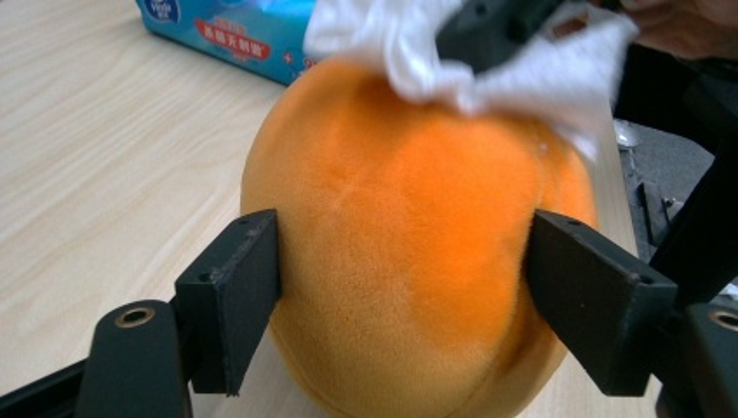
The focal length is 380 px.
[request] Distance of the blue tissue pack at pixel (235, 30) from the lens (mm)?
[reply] 253 millimetres
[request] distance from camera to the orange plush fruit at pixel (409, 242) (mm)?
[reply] 79 millimetres
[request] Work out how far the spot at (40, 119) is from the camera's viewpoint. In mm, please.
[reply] 218 millimetres
